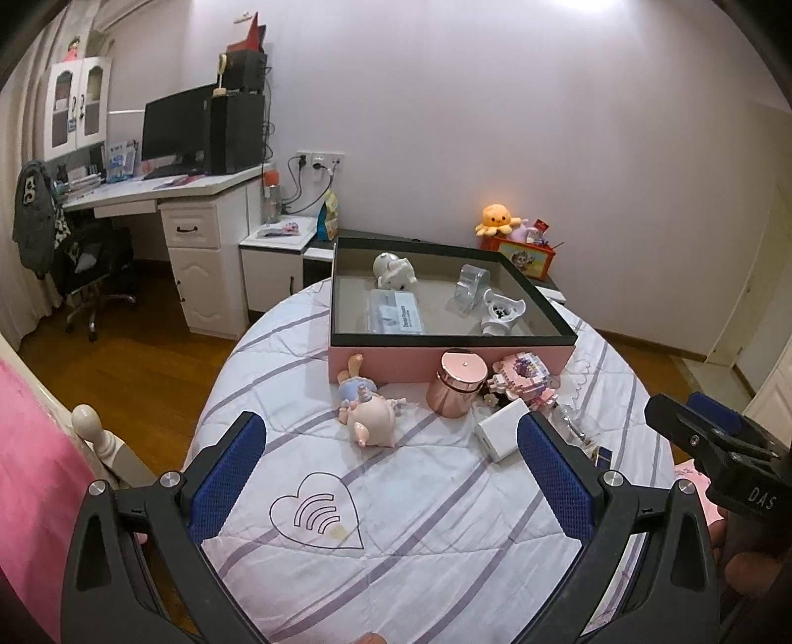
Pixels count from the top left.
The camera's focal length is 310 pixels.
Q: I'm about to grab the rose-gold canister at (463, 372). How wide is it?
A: I'd say 3.8 cm.
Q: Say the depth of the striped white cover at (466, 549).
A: Maybe 17.3 cm.
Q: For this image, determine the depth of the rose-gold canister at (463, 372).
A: The camera is 26.1 cm from the rose-gold canister at (463, 372).
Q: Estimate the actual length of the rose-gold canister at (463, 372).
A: I'd say 6.5 cm.
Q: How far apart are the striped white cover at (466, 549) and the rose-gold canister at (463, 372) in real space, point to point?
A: That's roughly 15.0 cm.
